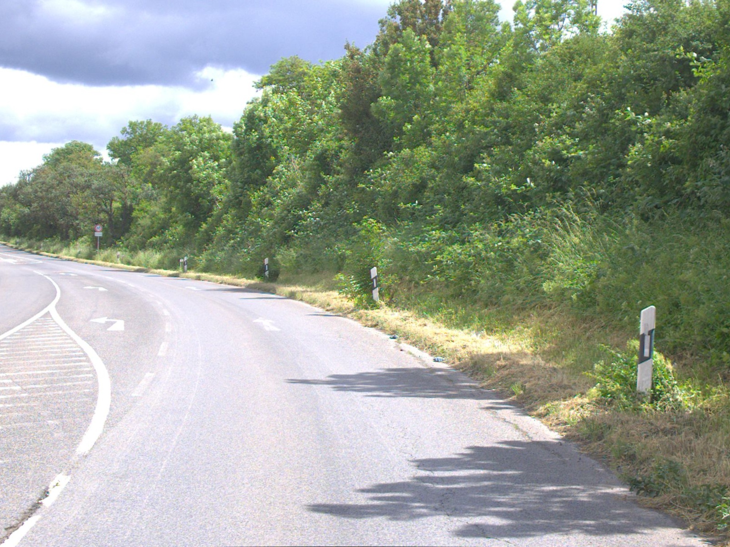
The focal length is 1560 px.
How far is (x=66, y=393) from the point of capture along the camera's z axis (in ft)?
52.4

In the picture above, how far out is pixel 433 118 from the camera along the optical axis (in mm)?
45496

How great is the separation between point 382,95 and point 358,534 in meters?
43.8

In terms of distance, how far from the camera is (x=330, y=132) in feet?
236

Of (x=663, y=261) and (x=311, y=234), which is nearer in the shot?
(x=663, y=261)

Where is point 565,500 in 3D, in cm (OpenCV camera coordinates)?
(124, 139, 968)

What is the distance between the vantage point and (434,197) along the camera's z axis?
4179 centimetres

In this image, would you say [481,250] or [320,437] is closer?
[320,437]

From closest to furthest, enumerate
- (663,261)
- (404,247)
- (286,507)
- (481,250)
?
(286,507) < (663,261) < (481,250) < (404,247)

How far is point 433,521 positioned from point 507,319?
15965 mm

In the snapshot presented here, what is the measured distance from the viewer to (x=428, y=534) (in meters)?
8.45

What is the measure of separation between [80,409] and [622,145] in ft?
46.2

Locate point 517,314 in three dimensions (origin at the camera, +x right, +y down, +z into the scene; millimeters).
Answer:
(2458, 660, 25261)

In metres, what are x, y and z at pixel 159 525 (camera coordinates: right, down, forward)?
(-1.13, 1.38, 8.59)

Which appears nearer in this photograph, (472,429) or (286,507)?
(286,507)

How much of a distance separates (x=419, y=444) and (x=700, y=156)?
9581 millimetres

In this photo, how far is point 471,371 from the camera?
1940 centimetres

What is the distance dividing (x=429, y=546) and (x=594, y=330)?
12.9 metres

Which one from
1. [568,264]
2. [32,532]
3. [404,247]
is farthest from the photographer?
[404,247]

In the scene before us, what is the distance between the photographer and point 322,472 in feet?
35.2

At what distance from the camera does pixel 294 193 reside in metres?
70.8

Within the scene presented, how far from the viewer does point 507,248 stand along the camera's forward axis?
26.7 metres

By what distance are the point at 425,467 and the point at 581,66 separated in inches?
880
